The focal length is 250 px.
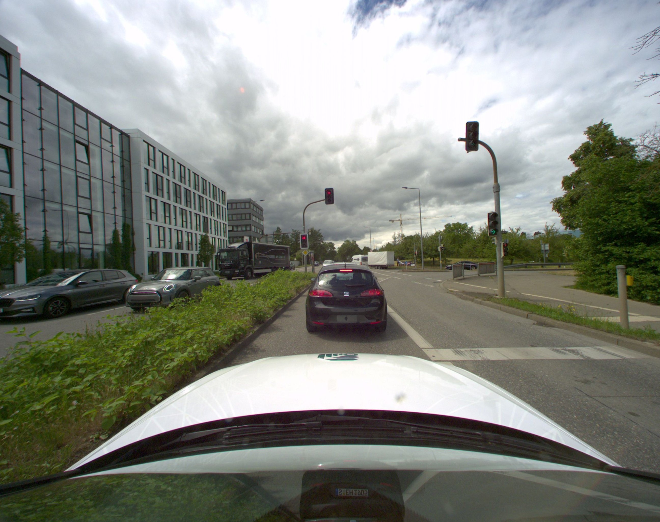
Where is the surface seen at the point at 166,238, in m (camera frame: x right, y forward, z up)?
(-23.77, 35.02, 2.87)

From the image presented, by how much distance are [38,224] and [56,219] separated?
7.38 meters

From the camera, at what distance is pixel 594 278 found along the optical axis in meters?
10.3

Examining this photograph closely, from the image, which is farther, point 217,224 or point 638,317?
point 217,224

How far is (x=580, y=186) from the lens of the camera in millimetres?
12375

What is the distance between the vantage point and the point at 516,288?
39.5 ft

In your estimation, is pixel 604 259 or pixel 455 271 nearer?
pixel 604 259

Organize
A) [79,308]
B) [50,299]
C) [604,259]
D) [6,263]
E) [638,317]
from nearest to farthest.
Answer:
[638,317], [50,299], [79,308], [604,259], [6,263]

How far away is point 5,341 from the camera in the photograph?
5224 mm

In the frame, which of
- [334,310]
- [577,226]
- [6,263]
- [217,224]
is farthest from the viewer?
[217,224]

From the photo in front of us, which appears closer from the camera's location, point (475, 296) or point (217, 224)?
point (475, 296)

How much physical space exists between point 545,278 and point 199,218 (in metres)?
47.8

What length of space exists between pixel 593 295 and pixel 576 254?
229 cm

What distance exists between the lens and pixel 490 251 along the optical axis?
138ft

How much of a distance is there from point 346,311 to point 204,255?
115 ft

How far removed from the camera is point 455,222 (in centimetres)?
6517

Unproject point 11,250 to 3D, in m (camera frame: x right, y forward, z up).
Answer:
(-18.45, 14.10, 0.49)

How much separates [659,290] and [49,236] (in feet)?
124

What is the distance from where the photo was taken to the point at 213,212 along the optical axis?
49457 mm

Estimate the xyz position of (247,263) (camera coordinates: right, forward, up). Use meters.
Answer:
(-7.92, 22.33, -0.35)

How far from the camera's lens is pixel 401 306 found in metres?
8.19

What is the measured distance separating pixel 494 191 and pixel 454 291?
447 centimetres

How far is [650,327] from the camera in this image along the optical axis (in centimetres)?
547
